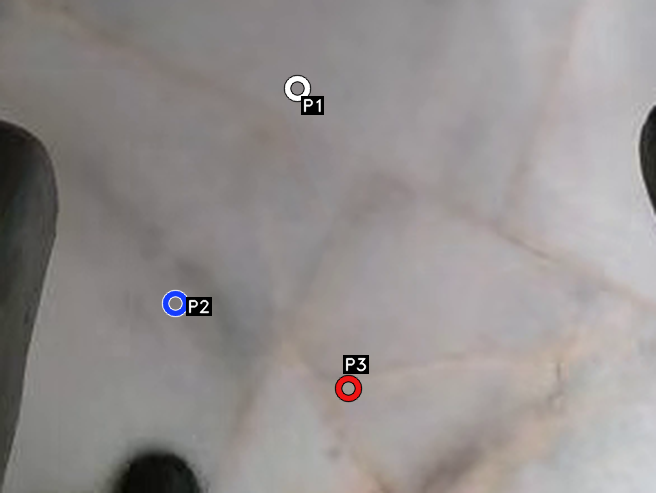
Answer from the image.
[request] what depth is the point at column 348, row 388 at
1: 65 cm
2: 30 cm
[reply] 1
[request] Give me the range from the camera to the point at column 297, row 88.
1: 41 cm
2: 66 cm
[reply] 2
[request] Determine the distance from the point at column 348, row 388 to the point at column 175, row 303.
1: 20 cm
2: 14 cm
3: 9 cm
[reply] 2
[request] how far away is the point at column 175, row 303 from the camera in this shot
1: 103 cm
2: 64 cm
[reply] 2
